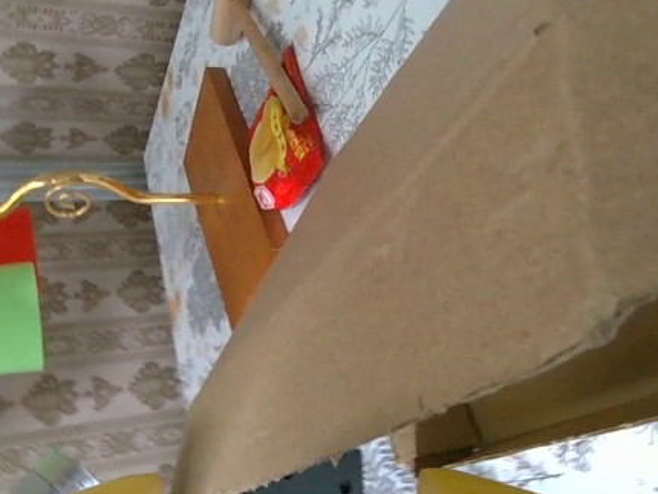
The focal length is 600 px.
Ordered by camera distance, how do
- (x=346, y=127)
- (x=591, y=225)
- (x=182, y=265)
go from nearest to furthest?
1. (x=591, y=225)
2. (x=346, y=127)
3. (x=182, y=265)

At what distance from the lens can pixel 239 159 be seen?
1.554ft

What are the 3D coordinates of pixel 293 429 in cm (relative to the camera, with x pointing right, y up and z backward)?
(-0.6, -3.2, -10.4)

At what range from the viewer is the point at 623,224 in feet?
0.162

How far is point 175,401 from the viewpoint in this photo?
808 mm

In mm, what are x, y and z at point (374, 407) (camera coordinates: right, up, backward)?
(6, -21, -78)

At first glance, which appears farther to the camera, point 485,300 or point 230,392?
point 230,392

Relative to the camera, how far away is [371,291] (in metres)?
0.090

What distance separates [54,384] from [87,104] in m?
0.372

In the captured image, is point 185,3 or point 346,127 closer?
point 346,127

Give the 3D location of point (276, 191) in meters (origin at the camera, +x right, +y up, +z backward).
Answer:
(-0.037, 0.037, -0.410)

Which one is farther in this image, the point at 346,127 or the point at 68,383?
the point at 68,383

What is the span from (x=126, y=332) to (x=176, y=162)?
0.270 meters

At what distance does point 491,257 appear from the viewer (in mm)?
63

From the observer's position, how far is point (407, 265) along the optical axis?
0.266ft

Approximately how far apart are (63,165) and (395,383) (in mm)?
898

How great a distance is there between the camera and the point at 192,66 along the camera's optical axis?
24.85 inches

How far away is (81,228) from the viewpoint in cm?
86.5

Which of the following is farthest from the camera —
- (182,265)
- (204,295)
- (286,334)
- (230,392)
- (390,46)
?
(182,265)

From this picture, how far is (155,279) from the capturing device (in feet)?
2.878

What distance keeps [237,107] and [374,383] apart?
0.461 metres

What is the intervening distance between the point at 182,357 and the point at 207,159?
29.1 cm

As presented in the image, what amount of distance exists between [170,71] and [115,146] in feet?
0.668
